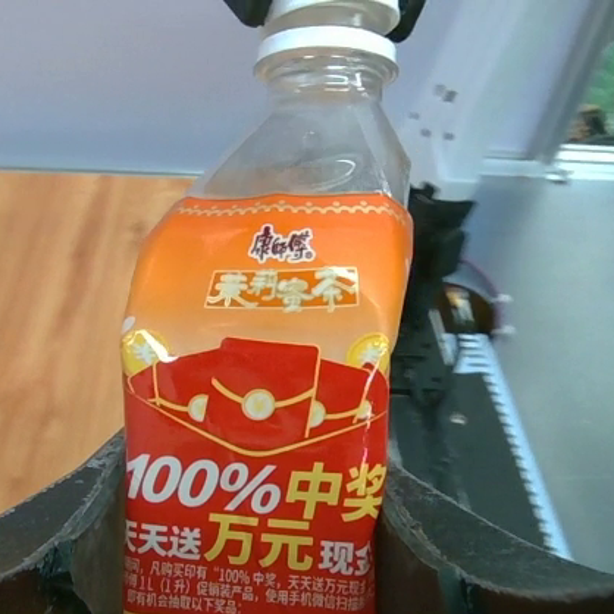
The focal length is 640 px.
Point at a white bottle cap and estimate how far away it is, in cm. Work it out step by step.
Pixel: (306, 37)
Endpoints: (260, 43), (394, 46)
Apparent span = √((394 - 260)² + (46 - 43)²) = 134 px
Physical span ≈ 2.8 cm
Depth = focal length × physical span / apparent span = 640 × 2.8 / 134 = 13.4 cm
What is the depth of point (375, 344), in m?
0.094
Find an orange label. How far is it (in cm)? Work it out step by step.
Pixel: (268, 285)
Endpoints: (128, 448), (385, 452)
Apparent span = √((385 - 128)² + (452 - 448)²) = 257 px
Physical span ≈ 3.9 cm
Depth = focal length × physical span / apparent span = 640 × 3.9 / 257 = 9.7 cm
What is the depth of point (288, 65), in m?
0.128
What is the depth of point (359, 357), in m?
0.093
